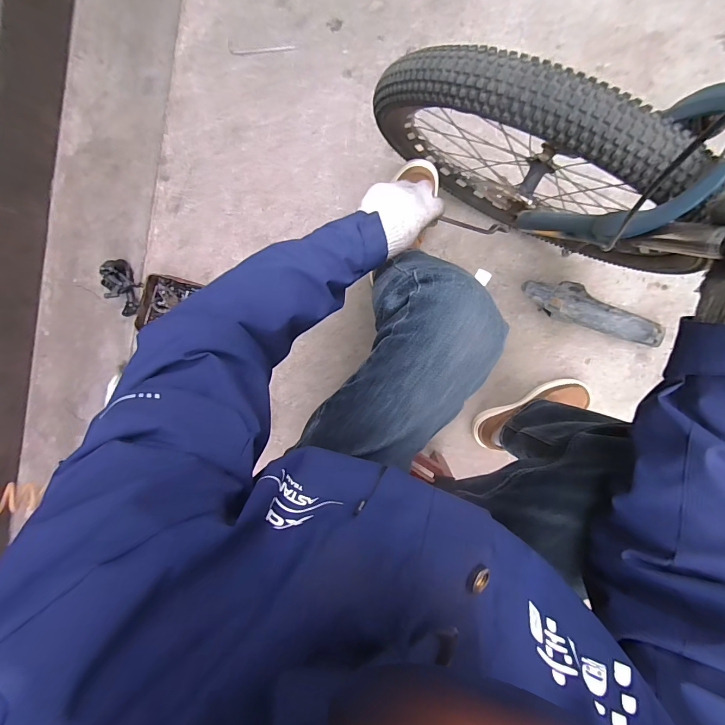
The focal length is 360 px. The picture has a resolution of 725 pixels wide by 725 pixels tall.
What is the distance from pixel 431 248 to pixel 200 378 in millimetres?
683

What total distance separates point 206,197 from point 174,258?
168 mm

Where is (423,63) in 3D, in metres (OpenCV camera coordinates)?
(0.066, -0.324, 0.390)

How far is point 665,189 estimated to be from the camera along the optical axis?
0.340 m

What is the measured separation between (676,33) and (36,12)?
1.380m

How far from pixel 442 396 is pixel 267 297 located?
0.209 m

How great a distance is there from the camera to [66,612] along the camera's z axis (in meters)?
0.149

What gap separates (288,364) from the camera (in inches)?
35.55

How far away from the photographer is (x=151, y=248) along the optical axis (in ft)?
2.931

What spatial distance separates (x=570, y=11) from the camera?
31.21 inches

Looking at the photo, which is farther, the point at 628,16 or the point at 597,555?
the point at 628,16

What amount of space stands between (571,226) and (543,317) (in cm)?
44.0

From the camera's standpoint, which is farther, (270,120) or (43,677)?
(270,120)

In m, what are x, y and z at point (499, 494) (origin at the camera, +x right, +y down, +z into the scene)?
(0.184, 0.177, 0.481)

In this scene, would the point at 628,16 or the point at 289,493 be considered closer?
the point at 289,493

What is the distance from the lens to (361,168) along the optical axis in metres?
0.847

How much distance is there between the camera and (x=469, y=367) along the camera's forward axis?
36.1 cm

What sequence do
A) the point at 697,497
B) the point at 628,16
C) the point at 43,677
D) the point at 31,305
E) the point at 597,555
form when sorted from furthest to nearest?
the point at 31,305 → the point at 628,16 → the point at 597,555 → the point at 697,497 → the point at 43,677

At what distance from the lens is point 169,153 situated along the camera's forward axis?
865 mm

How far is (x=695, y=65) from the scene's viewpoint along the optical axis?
780 mm

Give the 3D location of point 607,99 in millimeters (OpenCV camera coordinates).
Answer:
(217, -233, 315)

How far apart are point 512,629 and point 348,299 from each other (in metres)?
0.743

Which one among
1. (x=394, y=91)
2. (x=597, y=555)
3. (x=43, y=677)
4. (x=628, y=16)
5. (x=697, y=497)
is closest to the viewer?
(x=43, y=677)
